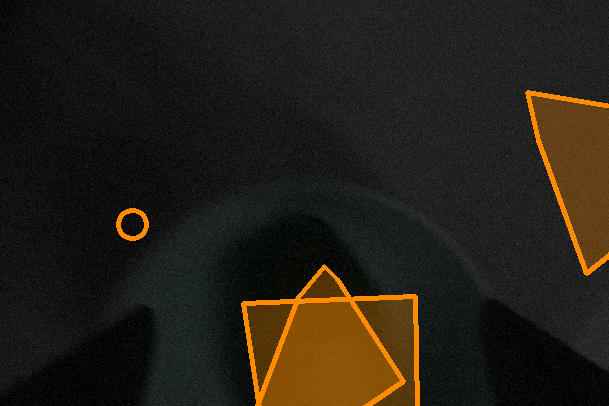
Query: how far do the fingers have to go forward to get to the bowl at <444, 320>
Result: 65 mm
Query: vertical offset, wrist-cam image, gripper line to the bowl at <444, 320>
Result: down: 44 mm
